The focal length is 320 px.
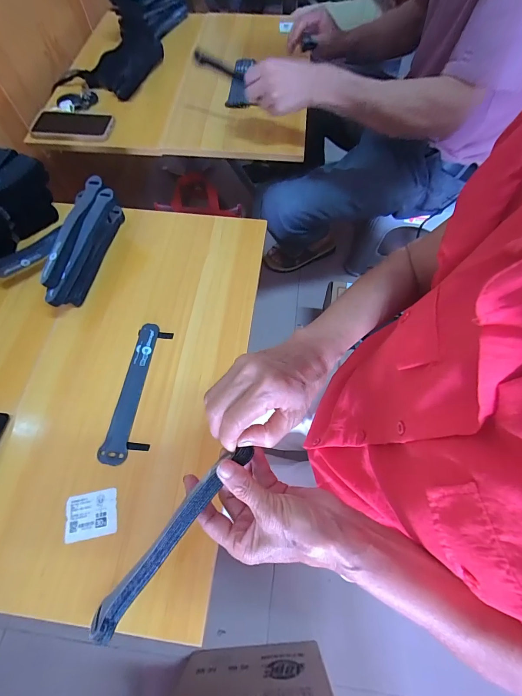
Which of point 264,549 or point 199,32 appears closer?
point 264,549

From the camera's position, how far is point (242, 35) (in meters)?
0.919

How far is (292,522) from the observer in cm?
22.9

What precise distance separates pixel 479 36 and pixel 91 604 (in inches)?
35.88

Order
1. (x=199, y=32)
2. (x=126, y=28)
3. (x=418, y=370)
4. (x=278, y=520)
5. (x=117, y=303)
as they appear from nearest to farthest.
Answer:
(x=278, y=520) → (x=418, y=370) → (x=117, y=303) → (x=126, y=28) → (x=199, y=32)

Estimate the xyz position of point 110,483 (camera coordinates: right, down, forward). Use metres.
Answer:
(-0.185, 0.167, 0.388)

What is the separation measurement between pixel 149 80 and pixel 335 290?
2.299ft

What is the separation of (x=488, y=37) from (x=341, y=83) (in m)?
0.216

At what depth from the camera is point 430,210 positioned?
807mm

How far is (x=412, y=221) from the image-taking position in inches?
34.39

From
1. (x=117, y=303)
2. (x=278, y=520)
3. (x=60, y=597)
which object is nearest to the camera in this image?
(x=278, y=520)

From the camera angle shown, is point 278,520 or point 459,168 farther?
point 459,168

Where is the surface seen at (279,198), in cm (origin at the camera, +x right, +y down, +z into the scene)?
(4.1, -33.1, 70.0)

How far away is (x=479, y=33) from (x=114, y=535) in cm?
85.9

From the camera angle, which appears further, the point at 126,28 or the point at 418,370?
the point at 126,28

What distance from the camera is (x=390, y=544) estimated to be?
0.819 feet

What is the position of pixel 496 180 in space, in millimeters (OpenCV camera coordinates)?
(172, -122, 230)

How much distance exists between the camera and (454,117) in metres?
0.539

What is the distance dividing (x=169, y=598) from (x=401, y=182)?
853 mm

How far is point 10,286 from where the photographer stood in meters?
0.509

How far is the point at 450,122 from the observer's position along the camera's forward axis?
0.545m

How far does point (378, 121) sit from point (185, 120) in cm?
43.5

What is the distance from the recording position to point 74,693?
2.313 ft
